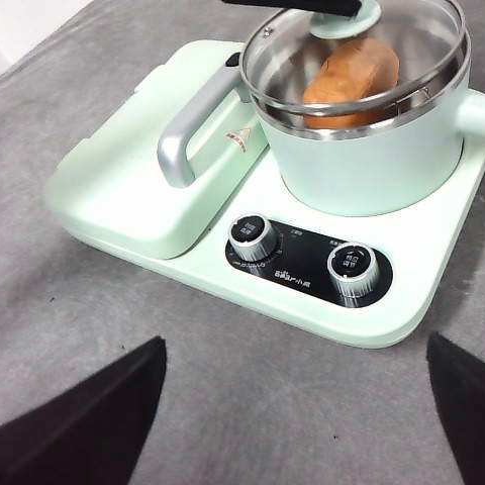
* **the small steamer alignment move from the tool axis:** Right by 5 cm, up by 2 cm.
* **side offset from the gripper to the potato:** Right by 4 cm.
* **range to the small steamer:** 30 cm.
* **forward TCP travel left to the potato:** 24 cm.
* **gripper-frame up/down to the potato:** Up by 7 cm.
